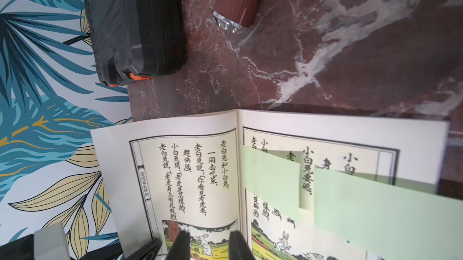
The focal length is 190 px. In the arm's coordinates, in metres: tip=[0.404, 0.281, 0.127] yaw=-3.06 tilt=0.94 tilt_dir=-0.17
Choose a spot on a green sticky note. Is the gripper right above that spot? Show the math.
Green sticky note: pixel (407, 225)
Where the gripper would land: (313, 176)
Gap right in the picture ≈ 0.057 m
Gap up in the picture ≈ -0.010 m
Picture right, in the arm's axes = (cos(yaw), sin(yaw)) = (cos(-3.06), sin(-3.06)) = (-0.997, -0.082)
Picture up, in the arm's axes = (-sin(yaw), cos(yaw)) = (0.082, -0.997)
Move = gap right × picture right + gap up × picture up = 0.057 × (-0.997, -0.082) + (-0.010) × (0.082, -0.997) = (-0.058, 0.005) m
Goal = tip + move = (0.404, 0.281) + (-0.058, 0.005) = (0.346, 0.286) m
Distance to move = √((-0.058)² + 0.005²) = 0.058 m
Lined up (within 0.02 m)? 0.058 ≥ 0.02, so no
